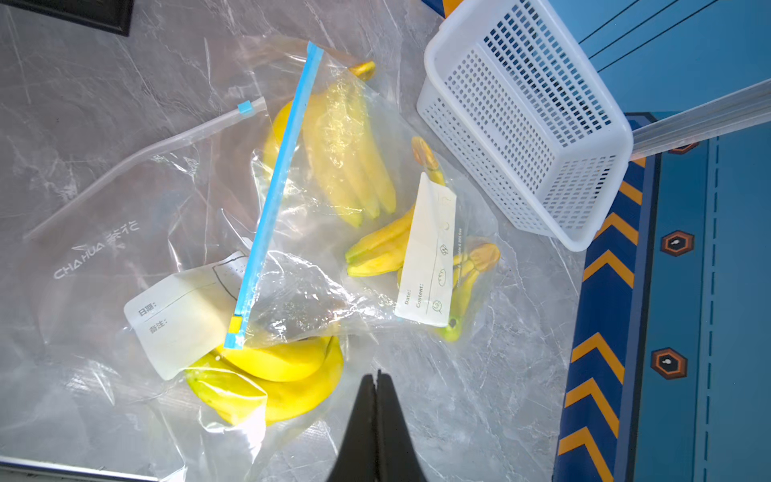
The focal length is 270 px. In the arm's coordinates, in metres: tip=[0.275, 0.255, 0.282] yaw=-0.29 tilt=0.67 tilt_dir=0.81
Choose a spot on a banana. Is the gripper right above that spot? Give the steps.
Banana: at (285, 362)
Spot straight below the gripper: (307, 303)
Error right in the image ≈ -0.028 m
Error up in the image ≈ -0.041 m
Image right, in the arm's axes = (cos(yaw), sin(yaw)) = (cos(-0.29), sin(-0.29)) = (0.958, -0.286)
Image up, in the arm's axes = (-sin(yaw), cos(yaw)) = (0.286, 0.958)
Move = error right * image right + error up * image up = -0.028 * (0.958, -0.286) + (-0.041) * (0.286, 0.958) = (-0.039, -0.031) m
Target = tip + move = (0.275, 0.255) + (-0.039, -0.031) = (0.236, 0.224) m
Length of the move = sqrt((-0.039)^2 + (-0.031)^2) = 0.050 m
Lined up (within 0.02 m)? 0.050 >= 0.02, so no
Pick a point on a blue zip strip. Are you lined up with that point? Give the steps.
Blue zip strip: at (234, 340)
Spot straight below the gripper: (307, 303)
Error right in the image ≈ -0.070 m
Error up in the image ≈ -0.017 m
Image right, in the arm's axes = (cos(yaw), sin(yaw)) = (cos(-0.29), sin(-0.29)) = (0.958, -0.286)
Image up, in the arm's axes = (-sin(yaw), cos(yaw)) = (0.286, 0.958)
Move = error right * image right + error up * image up = -0.070 * (0.958, -0.286) + (-0.017) * (0.286, 0.958) = (-0.072, 0.004) m
Target = tip + move = (0.275, 0.255) + (-0.072, 0.004) = (0.203, 0.259) m
Length of the move = sqrt((-0.072)^2 + 0.004^2) = 0.072 m
Lined up (within 0.02 m)? 0.072 >= 0.02, so no
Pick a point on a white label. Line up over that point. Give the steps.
White label: at (424, 298)
Spot straight below the gripper: (307, 303)
Error right in the image ≈ 0.094 m
Error up in the image ≈ 0.015 m
Image right, in the arm's axes = (cos(yaw), sin(yaw)) = (cos(-0.29), sin(-0.29)) = (0.958, -0.286)
Image up, in the arm's axes = (-sin(yaw), cos(yaw)) = (0.286, 0.958)
Move = error right * image right + error up * image up = 0.094 * (0.958, -0.286) + 0.015 * (0.286, 0.958) = (0.094, -0.013) m
Target = tip + move = (0.275, 0.255) + (0.094, -0.013) = (0.369, 0.242) m
Length of the move = sqrt(0.094^2 + (-0.013)^2) = 0.095 m
Lined up to begin with (within 0.02 m)? 0.095 >= 0.02, so no
